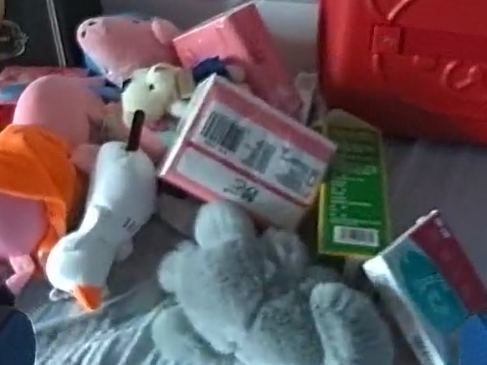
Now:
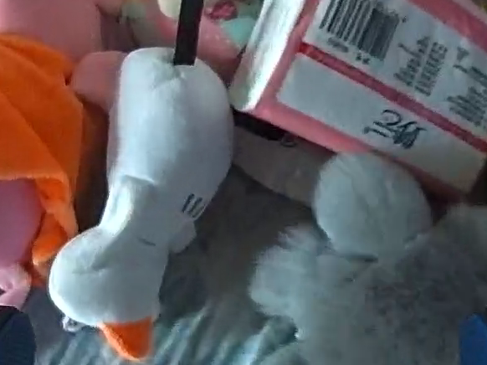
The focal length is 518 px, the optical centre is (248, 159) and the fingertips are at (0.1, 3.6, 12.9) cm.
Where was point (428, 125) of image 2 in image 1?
[263, 189]
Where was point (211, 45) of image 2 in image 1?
[150, 144]
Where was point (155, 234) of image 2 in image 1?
[108, 237]
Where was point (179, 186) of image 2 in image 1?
[123, 211]
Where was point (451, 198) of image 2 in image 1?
[267, 226]
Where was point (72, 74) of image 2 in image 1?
[71, 154]
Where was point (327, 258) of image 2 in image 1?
[195, 250]
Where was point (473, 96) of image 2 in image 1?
[292, 174]
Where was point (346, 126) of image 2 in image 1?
[213, 187]
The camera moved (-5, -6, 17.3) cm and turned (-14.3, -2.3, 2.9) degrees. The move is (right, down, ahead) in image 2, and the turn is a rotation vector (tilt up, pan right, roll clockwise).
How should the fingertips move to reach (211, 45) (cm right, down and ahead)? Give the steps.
Same point in image 1: (150, 144)
Lens distortion: small
With the camera's turn undone = (150, 144) rotated by (14.3, 2.3, -2.9) degrees = (164, 16)
Parallax in x = 164 − 211 = -47 px
Pixels from centre = 164 − 248 = -84 px
Depth = (focal length × move right − pixels from centre × move ahead) / parallax = (518 × (-5) − (-84) × 17.3) / (-47) = (-2590 − (-1453.2)) / (-47) = -1136.8 / (-47) = 24.2 cm
Right of the camera ≈ -1.8 cm
Down from the camera ≈ -5.5 cm
From the fingertips = (right, down, depth) − fingertips = (-1.8, -5.5, 24.2) − (0.1, 3.6, 12.9) = (-1.9, -9.1, 11.3) cm
Between the fingers? no
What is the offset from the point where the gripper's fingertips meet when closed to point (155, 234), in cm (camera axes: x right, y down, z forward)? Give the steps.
Same point in image 1: (108, 237)
Lens distortion: small
With the camera's turn undone = (108, 237) rotated by (14.3, 2.3, -2.9) degrees = (132, 113)
Parallax in y = 113 − 234 = -121 px
Pixels from centre = 113 − 159 = -46 px
Depth = (focal length × move down − pixels from centre × move ahead) / parallax = (518 × (-6) − (-46) × 17.3) / (-121) = (-3108 − (-795.8)) / (-121) = -2312.2 / (-121) = 19.1 cm
Right of the camera = (x − centre x) × depth / focal length = (155 − 248) × 19.1 / 518 = -3.4 cm
Down from the camera = (y − centre y) × depth / focal length = (234 − 159) × 19.1 / 518 = 2.8 cm
From the fingertips = (right, down, depth) − fingertips = (-3.4, 2.8, 19.1) − (0.1, 3.6, 12.9) = (-3.5, -0.8, 6.2) cm
Between the fingers? no
